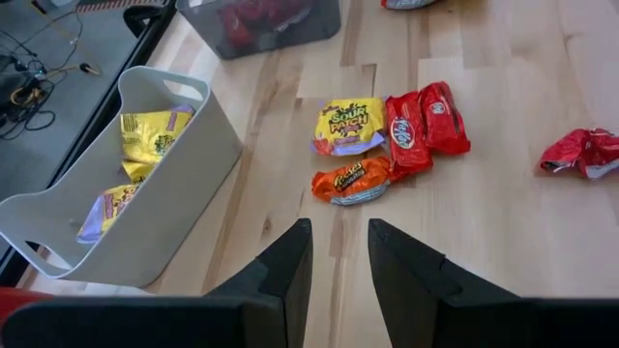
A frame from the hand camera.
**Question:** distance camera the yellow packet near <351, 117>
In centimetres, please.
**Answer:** 30.4

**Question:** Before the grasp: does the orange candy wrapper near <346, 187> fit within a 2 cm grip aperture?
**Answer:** No

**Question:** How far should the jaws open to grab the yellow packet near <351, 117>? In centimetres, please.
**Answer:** 6.6

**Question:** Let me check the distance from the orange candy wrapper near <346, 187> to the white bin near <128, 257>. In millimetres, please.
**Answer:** 187

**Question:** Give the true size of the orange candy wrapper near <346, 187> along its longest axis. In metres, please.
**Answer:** 0.066

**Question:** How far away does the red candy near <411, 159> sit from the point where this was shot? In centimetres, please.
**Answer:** 26.4

